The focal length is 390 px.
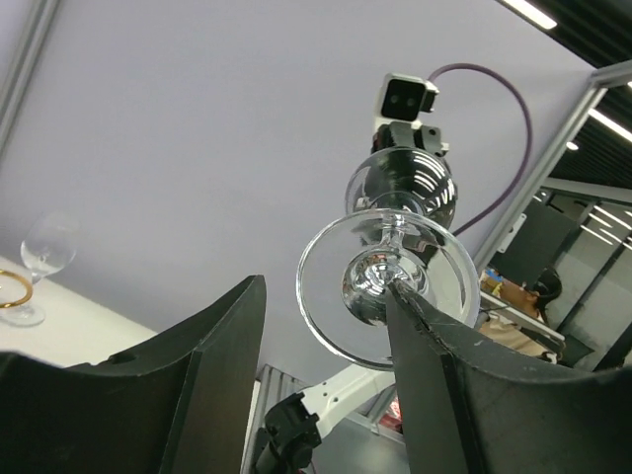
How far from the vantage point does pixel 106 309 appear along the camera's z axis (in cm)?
81.3

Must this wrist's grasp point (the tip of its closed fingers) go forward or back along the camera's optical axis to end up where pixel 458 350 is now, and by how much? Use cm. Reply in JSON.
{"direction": "back", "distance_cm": 7.0}

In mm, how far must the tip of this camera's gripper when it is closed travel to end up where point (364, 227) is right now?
41

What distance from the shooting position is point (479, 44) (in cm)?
75.3

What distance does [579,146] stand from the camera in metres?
4.017

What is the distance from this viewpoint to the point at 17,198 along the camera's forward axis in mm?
831

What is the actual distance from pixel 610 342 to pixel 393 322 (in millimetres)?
5123

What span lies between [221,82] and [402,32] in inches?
14.57

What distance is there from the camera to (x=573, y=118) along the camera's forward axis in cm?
76.3

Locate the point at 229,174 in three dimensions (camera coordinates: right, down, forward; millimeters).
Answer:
(-193, -134, 816)

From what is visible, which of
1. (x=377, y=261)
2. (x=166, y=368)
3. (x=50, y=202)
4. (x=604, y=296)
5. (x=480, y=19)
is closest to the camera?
(x=166, y=368)

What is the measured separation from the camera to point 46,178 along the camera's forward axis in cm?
82.2

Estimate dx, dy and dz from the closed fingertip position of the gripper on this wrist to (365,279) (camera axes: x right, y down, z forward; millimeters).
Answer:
(19, 0, 27)

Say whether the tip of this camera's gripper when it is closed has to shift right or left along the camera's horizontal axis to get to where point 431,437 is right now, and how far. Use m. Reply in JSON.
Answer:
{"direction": "right", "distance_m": 0.023}

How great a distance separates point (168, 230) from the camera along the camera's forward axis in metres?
0.849

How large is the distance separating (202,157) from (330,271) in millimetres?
705

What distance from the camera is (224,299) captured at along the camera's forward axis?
0.383ft

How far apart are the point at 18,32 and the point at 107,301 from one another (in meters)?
0.559

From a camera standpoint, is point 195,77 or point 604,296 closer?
point 195,77

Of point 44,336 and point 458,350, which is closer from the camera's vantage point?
point 458,350

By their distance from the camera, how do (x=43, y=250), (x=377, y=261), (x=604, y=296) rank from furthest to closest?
(x=604, y=296)
(x=43, y=250)
(x=377, y=261)

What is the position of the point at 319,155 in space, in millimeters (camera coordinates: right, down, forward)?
(-3, -171, 807)

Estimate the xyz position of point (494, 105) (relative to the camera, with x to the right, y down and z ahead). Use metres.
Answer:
(0.349, -0.267, 0.773)

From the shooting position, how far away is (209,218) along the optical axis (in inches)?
33.10

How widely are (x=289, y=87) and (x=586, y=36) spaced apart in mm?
2637

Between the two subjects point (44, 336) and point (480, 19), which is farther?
point (480, 19)

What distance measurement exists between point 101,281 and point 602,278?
5120 millimetres
